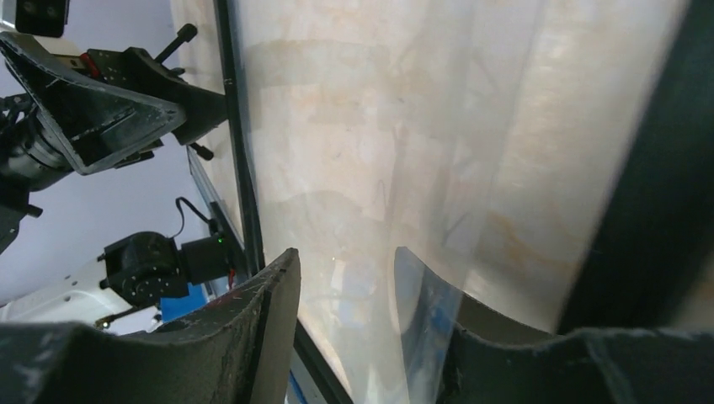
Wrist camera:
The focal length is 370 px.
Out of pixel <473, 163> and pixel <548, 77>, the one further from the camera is pixel <473, 163>.
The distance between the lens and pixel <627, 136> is 3 inches.
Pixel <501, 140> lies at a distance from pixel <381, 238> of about 3 inches.
